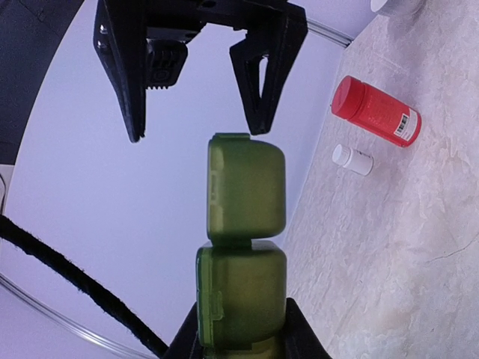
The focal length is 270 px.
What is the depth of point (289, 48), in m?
0.146
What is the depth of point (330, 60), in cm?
73.6
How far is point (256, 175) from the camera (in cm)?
7.3
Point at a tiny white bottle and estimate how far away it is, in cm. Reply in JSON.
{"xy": [352, 158], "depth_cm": 36.1}
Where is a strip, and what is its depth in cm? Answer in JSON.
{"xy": [245, 224], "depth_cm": 7.1}
